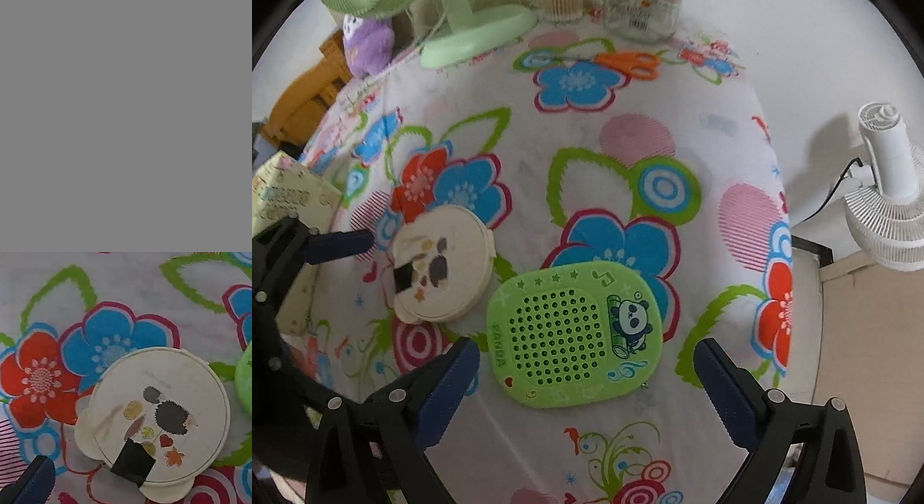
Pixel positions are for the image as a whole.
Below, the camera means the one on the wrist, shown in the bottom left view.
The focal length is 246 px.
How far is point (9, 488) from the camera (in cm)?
7.9
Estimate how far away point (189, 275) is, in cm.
16.0
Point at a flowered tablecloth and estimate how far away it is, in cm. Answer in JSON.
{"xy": [111, 289], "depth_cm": 15.8}
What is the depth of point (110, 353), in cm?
14.4
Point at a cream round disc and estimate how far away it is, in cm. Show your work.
Location: (160, 417)
Opposite edges: (101, 378), (216, 456)
Size in pixels = √((216 − 101)² + (456 − 378)²) = 139 px
True size ≈ 7.2 cm
Depth = focal length × true size ÷ size in pixels = 246 × 7.2 ÷ 139 = 12.7 cm
